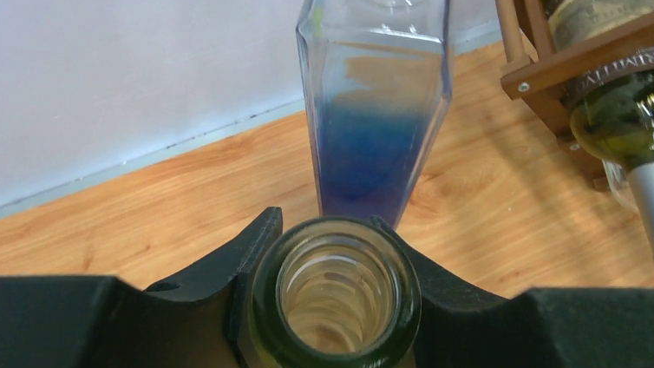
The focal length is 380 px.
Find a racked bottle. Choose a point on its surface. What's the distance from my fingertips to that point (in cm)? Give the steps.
Where the fingertips would meet: at (325, 221), depth ≈ 14.9 cm
Racked bottle: at (373, 23), depth ≈ 12.3 cm
Forward = object depth - fingertip depth = 12.3 - 14.9 = -2.6 cm
Right of the fingertips ≈ 1.6 cm
Down from the fingertips ≈ -6.9 cm
Distance = √(forward² + right² + down²) = √((-2.6)² + 1.6² + (-6.9)²) = 7.5 cm
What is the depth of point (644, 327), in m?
0.032
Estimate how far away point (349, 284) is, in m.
0.096
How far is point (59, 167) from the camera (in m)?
0.404
